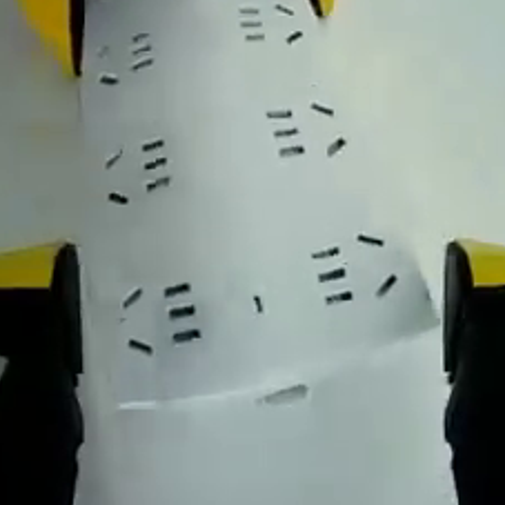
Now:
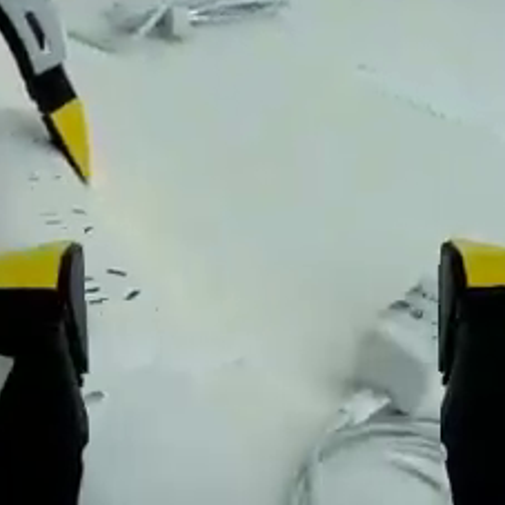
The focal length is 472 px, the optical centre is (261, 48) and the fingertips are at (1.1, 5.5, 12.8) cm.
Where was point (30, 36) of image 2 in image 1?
out of view
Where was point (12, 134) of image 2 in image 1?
out of view
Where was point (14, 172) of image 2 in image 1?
[224, 4]
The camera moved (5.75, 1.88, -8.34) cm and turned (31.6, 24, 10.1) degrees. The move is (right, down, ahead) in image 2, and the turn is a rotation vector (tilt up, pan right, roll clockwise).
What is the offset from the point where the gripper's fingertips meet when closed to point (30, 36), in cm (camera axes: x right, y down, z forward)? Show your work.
In image 1: out of view, so can't triangulate
Depth by eye ~ 24.2 cm
Right of the camera ~ -13.0 cm
Down from the camera ~ -0.7 cm
Offset = (right, down, depth) - fingertips = (-13.0, -0.7, 24.2) - (1.1, 5.5, 12.8) = (-14.1, -6.2, 11.4) cm
Between the fingers? no
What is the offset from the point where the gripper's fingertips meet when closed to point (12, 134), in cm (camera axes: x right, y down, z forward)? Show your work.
In image 1: out of view, so can't triangulate
Depth by eye ~ 24.5 cm
Right of the camera ~ -14.5 cm
Down from the camera ~ 5.0 cm
Offset = (right, down, depth) - fingertips = (-14.5, 5.0, 24.5) - (1.1, 5.5, 12.8) = (-15.6, -0.5, 11.7) cm
Between the fingers? no
